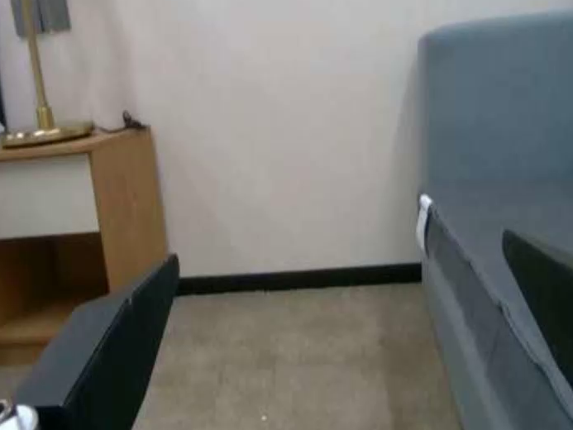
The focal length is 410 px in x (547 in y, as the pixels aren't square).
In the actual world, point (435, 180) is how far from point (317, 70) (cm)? 42.0
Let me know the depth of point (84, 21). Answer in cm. 125.7
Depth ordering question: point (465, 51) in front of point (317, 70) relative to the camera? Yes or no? yes
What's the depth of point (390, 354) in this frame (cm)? 98.4
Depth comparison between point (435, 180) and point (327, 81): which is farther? point (327, 81)
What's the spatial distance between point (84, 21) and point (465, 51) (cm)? 110.0
